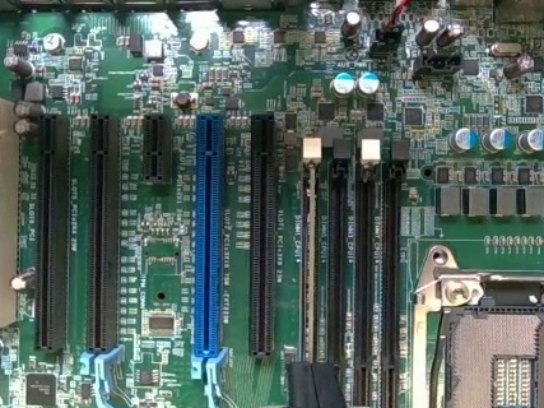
I'd like to know the distance between the point at column 395, row 392 and the point at column 93, row 154. Measure in centimetres.
14.6

Now find how far the point at column 325, row 300 is from the point at column 167, row 337. Measure in centimetres.
6.3

How far back from the lens is the point at column 93, row 154? Measure in centimetres.
19.0

Camera-to-point at column 395, row 392 range? Measure in centimetres.
19.2

What distance separates the point at column 491, row 82 from the camera? Measure in centimetres.
19.3

